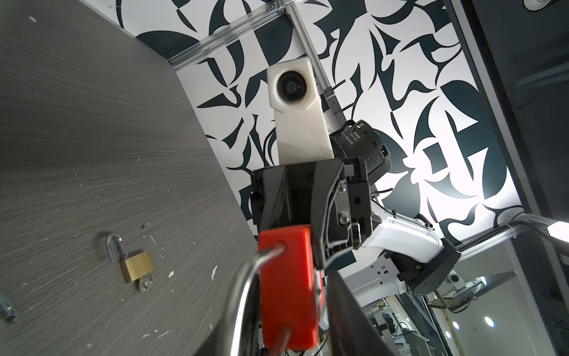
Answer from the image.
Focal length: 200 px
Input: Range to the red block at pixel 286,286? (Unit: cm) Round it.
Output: It's 8 cm away.
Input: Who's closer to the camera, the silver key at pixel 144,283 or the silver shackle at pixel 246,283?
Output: The silver shackle, I think.
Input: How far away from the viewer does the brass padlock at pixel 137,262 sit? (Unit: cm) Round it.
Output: About 26 cm.
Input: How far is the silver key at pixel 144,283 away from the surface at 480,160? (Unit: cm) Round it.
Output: I'd say 100 cm.
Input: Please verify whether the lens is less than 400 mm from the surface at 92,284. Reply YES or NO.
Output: YES
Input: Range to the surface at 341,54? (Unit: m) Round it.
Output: It's 0.71 m away.
